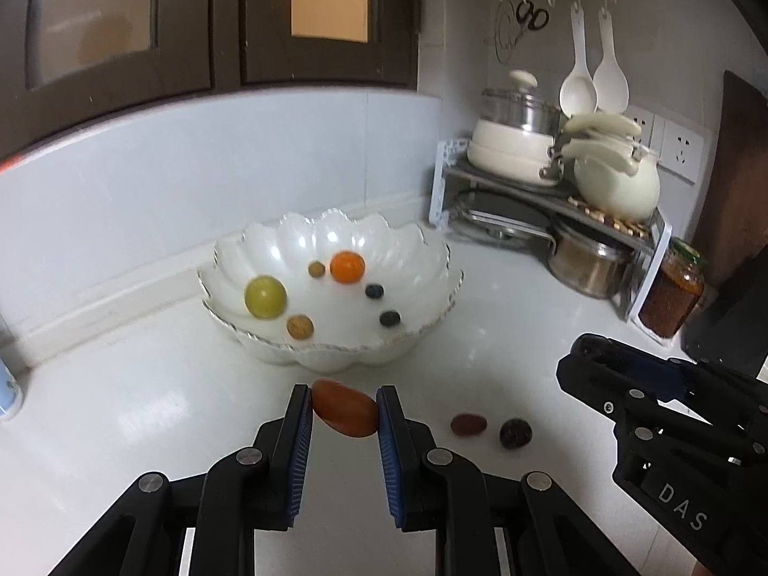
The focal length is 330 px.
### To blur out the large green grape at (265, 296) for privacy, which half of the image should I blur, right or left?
left

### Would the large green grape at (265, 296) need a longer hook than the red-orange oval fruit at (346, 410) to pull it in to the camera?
yes

